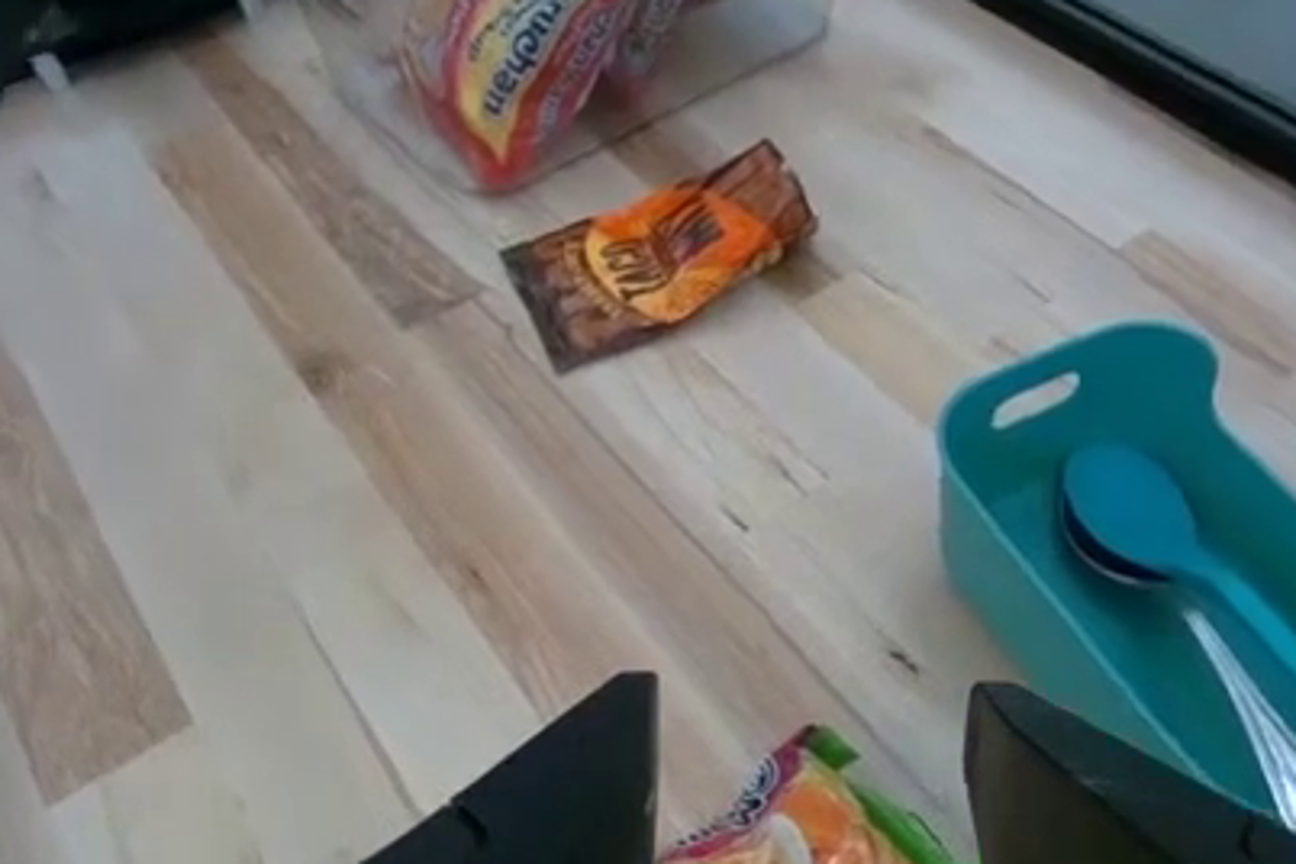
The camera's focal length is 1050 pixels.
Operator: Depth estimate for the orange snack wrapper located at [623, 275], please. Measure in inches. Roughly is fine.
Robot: 17 in.
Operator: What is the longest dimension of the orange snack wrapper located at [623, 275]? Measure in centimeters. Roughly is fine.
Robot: 12 cm.
